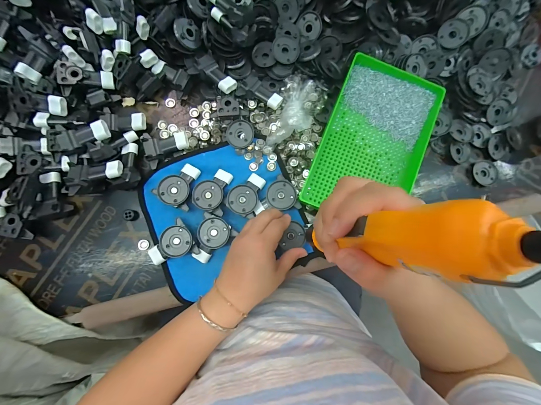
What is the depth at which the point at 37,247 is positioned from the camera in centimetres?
33.5

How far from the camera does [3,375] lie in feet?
0.925

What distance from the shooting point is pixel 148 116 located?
14.53 inches

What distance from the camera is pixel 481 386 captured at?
0.713ft

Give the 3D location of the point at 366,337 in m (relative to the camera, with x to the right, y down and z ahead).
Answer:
(0.144, 0.203, 0.350)

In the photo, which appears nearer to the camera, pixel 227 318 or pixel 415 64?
pixel 227 318

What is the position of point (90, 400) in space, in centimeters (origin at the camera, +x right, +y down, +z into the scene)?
(-18.3, 20.1, 23.7)

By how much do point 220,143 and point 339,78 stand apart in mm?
218

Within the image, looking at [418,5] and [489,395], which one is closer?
[489,395]

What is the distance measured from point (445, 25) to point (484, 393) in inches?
18.70

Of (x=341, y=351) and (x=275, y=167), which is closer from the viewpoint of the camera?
(x=341, y=351)

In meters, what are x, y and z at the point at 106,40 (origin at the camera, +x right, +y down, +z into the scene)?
(-0.247, -0.245, 0.353)

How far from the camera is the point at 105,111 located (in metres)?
0.357

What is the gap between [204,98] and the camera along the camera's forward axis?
387 millimetres

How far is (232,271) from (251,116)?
23.5 cm

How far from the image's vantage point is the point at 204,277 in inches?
13.01

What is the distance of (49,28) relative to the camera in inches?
13.01

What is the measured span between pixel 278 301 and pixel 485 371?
0.738 feet

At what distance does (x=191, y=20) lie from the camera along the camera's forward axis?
33.8 cm

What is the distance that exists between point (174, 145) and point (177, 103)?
0.081 metres

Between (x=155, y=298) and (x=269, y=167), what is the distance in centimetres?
24.7
